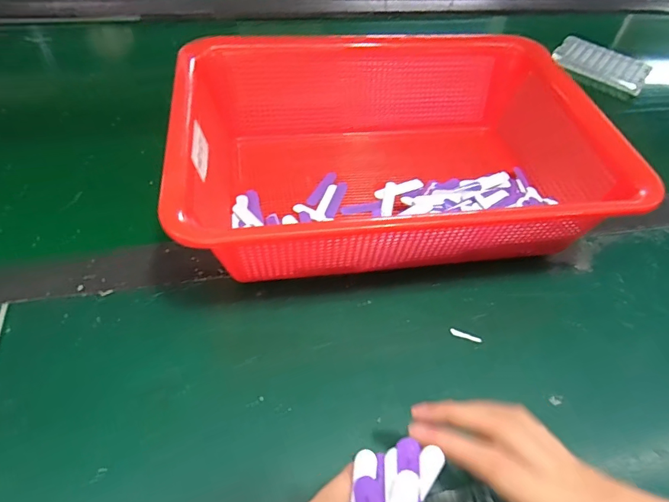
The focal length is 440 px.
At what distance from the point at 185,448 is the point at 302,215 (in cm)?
21.5

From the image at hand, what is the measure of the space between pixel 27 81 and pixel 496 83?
553 millimetres

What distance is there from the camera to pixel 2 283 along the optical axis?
1.192 ft

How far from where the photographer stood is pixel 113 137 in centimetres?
49.1

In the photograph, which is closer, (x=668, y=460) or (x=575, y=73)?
(x=668, y=460)

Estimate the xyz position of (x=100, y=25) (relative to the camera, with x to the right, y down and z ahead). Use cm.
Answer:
(-31.7, -30.6, 63.8)

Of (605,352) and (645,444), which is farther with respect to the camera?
(605,352)

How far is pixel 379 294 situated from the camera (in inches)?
14.39

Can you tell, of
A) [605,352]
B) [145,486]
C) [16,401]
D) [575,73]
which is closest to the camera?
[145,486]

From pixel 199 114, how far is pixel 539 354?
0.369m

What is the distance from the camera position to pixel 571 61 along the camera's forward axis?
65.6 cm

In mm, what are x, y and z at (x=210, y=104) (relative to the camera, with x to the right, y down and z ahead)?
(-118, -139, 440)

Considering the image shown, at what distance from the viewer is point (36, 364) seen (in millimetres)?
320

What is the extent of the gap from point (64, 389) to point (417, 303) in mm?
267

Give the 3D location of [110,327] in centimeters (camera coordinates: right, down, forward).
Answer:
(-16.8, 5.8, 33.8)

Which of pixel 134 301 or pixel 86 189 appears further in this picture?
pixel 86 189

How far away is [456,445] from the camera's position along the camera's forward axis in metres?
0.205

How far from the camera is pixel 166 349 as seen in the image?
330mm

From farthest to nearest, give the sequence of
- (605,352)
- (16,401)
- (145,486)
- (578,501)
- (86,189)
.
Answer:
(86,189)
(605,352)
(16,401)
(145,486)
(578,501)

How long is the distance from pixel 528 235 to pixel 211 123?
1.025 ft

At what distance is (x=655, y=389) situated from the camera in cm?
33.1

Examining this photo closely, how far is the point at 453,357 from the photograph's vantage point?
33.6 centimetres

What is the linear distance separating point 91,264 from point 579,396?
1.320ft
